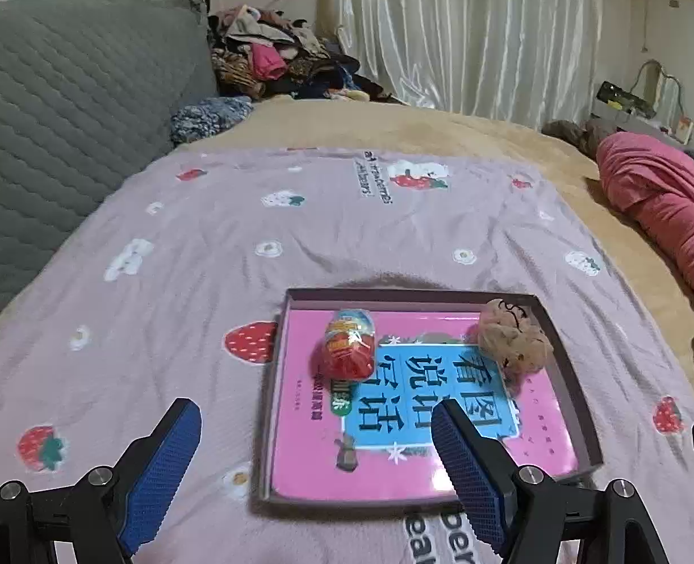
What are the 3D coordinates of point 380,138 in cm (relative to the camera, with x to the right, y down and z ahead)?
(9.9, -40.9, 94.4)

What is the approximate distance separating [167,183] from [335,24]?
6.621 ft

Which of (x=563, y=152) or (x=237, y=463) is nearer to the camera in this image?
(x=237, y=463)

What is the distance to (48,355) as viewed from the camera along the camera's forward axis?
0.297 metres

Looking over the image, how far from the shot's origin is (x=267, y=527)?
0.215 m

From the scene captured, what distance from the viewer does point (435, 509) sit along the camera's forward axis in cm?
23.6

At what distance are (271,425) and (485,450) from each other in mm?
224

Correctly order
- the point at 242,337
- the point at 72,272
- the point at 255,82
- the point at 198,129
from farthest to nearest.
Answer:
the point at 255,82 > the point at 198,129 > the point at 72,272 > the point at 242,337

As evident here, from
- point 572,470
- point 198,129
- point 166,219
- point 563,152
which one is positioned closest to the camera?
point 572,470

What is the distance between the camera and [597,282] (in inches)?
18.43

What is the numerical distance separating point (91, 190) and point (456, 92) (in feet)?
7.795

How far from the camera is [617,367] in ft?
1.123

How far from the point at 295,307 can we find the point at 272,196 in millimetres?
275

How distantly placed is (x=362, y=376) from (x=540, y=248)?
405 millimetres

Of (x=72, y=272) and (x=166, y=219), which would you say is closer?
(x=72, y=272)

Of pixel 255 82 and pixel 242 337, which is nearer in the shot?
pixel 242 337

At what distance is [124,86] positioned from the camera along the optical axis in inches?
27.91

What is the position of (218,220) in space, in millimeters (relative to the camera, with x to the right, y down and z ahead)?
(-201, -101, 525)

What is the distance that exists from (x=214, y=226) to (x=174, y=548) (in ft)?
1.447

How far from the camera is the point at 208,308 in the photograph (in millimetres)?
386

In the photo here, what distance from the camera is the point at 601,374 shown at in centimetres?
33.5

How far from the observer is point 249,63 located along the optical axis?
1.361m

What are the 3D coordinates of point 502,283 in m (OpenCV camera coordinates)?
(0.209, -0.001, 0.439)
